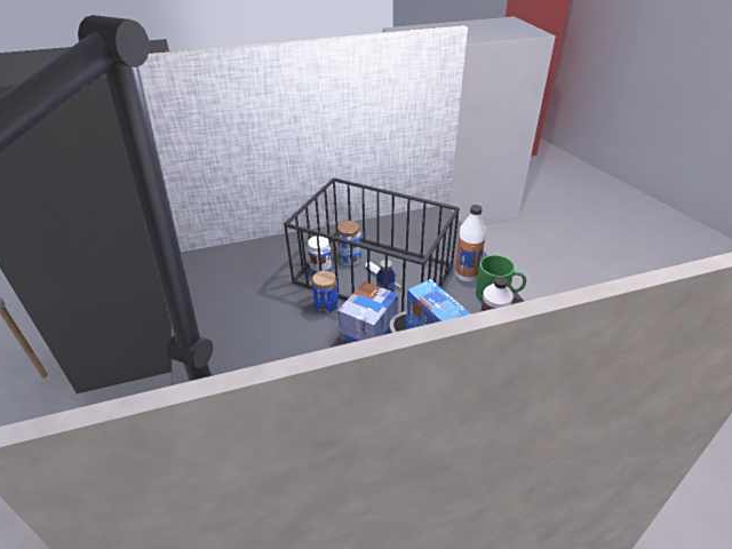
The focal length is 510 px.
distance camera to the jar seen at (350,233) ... 1.40 m.
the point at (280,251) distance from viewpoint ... 1.54 m.
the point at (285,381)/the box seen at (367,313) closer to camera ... The point at (285,381).
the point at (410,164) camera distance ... 1.59 m.
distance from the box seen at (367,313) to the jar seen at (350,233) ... 0.30 m.
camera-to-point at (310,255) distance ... 1.40 m.
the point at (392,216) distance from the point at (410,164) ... 0.23 m.
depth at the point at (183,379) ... 1.17 m.
